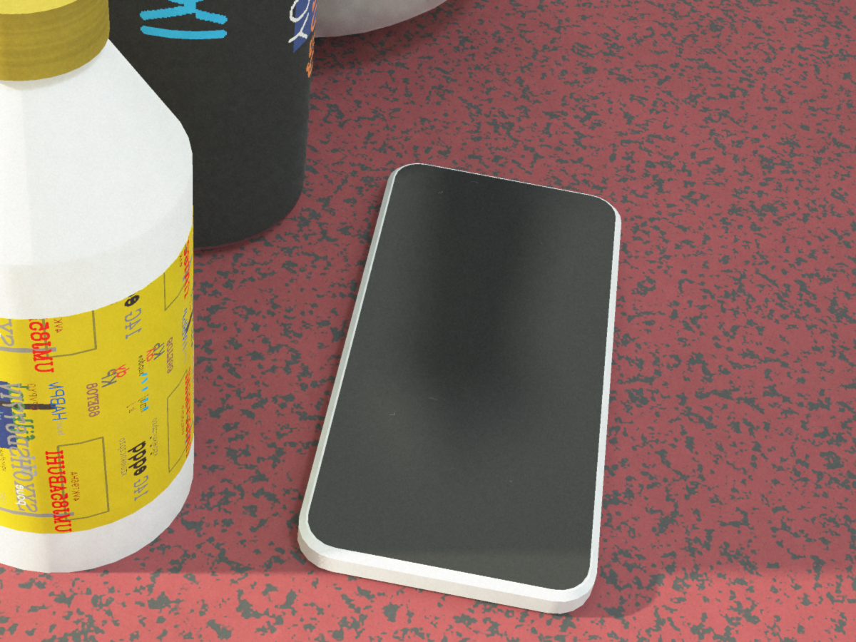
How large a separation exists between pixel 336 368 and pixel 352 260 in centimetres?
4.2

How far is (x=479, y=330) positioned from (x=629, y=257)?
2.52 inches

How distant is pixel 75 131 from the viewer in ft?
0.775

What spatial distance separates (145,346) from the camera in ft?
0.879

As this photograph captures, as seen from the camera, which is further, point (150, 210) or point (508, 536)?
point (508, 536)

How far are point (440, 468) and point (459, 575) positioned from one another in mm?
30

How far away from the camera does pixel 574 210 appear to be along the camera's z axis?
1.315ft

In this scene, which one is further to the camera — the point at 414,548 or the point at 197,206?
the point at 197,206

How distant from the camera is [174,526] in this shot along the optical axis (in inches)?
12.51

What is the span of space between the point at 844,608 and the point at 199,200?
0.192 meters

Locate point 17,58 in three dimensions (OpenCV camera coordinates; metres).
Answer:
(-0.067, -0.043, 0.225)

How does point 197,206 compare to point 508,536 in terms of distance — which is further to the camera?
point 197,206

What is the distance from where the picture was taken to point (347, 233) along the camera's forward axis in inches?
15.53

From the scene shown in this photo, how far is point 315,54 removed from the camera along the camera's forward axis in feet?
1.488

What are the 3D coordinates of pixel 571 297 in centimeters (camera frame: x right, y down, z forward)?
(3.9, -0.6, 37.5)

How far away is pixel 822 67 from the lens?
48.4 cm

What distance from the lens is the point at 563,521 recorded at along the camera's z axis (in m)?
0.322

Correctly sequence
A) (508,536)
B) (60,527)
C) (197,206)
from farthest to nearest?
1. (197,206)
2. (508,536)
3. (60,527)

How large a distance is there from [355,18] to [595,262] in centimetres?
10.7

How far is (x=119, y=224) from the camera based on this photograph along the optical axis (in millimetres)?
244

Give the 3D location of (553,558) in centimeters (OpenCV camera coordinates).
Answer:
(2.9, 5.4, 31.4)

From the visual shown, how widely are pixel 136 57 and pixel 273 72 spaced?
0.035m

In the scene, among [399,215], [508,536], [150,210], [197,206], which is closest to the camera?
[150,210]
